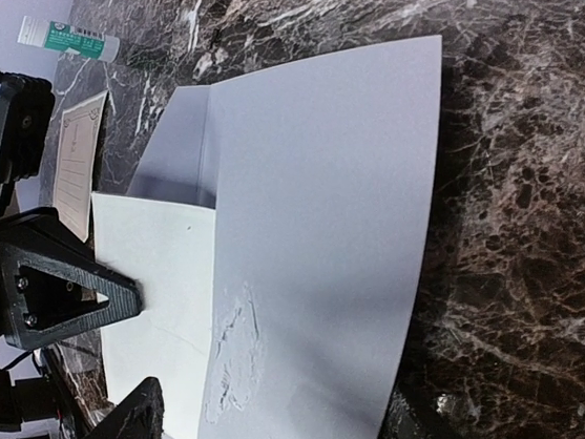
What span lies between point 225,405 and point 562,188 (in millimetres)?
141

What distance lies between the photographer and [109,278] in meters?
0.150

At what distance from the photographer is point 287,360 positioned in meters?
0.114

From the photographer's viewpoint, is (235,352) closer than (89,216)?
Yes

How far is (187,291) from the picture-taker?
0.148 metres

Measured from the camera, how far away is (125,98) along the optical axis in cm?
23.8

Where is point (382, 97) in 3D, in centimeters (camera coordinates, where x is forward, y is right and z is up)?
(9.2, 2.5, 3.3)

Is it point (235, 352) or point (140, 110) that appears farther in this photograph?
point (140, 110)

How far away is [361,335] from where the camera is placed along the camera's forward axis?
0.096 m

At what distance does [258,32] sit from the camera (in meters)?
0.141

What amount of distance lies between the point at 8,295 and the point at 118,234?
0.070m

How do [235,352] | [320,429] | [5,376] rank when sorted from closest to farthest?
[320,429]
[235,352]
[5,376]

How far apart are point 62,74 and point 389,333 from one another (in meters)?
0.562

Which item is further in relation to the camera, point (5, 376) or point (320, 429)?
point (5, 376)

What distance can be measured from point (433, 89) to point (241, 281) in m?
0.090

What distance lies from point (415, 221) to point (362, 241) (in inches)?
0.66

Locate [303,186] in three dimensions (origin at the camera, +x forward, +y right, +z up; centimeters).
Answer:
(11.2, 0.3, 1.0)

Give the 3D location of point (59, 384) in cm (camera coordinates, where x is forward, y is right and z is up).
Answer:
(37.6, -30.8, -22.5)

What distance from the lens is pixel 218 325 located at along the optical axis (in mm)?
138

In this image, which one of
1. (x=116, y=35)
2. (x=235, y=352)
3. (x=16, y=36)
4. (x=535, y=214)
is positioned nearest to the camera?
(x=535, y=214)

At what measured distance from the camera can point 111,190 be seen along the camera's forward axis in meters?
0.243

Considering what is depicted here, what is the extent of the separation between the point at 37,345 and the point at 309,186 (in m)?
0.162

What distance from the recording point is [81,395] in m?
0.321
